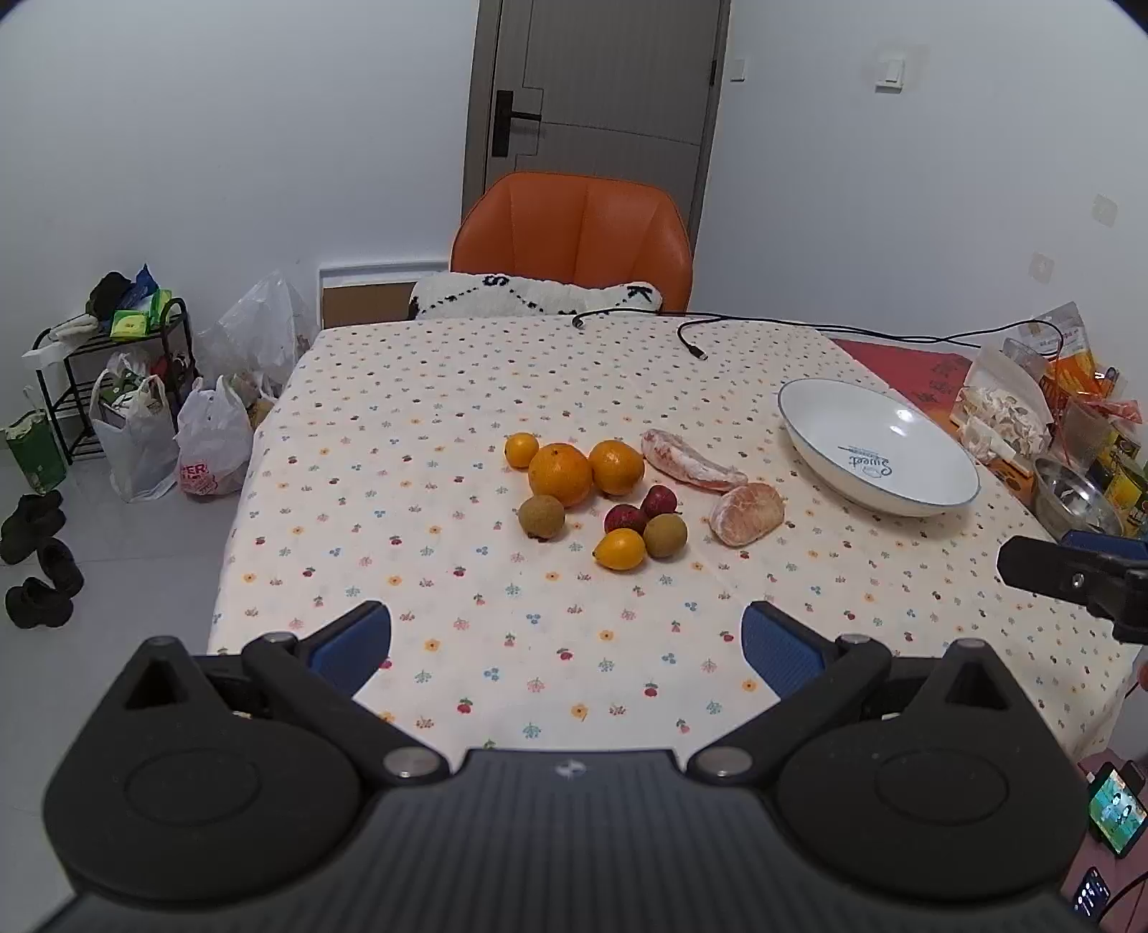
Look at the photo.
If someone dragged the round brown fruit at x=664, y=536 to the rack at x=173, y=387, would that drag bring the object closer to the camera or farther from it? Farther
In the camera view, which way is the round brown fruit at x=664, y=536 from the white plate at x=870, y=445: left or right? Left
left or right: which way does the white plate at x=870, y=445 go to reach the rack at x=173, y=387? Left
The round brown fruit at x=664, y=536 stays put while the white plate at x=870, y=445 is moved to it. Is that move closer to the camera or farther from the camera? Closer
